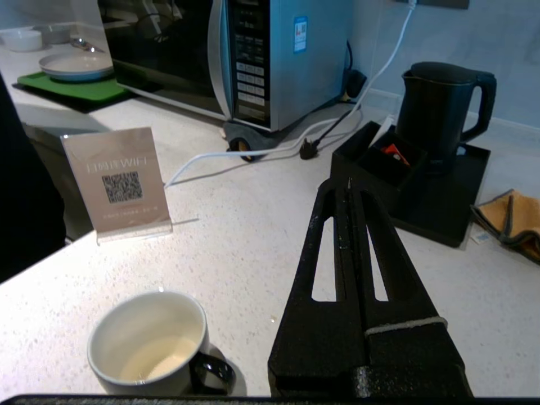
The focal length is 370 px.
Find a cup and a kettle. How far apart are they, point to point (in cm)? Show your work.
Cup: at (147, 349), depth ≈ 33.0 cm
Kettle: at (440, 83), depth ≈ 60.9 cm
Gap across the image ≈ 49.4 cm
Depth gap = 60.9 − 33.0 = 27.9 cm
Total distance = √(gap across the image² + depth gap²) = √(49.4² + 27.9²) = 56.7 cm
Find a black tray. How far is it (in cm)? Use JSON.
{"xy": [427, 198], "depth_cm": 64.4}
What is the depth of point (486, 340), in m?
0.43
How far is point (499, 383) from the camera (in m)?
0.39
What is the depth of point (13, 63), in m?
1.13
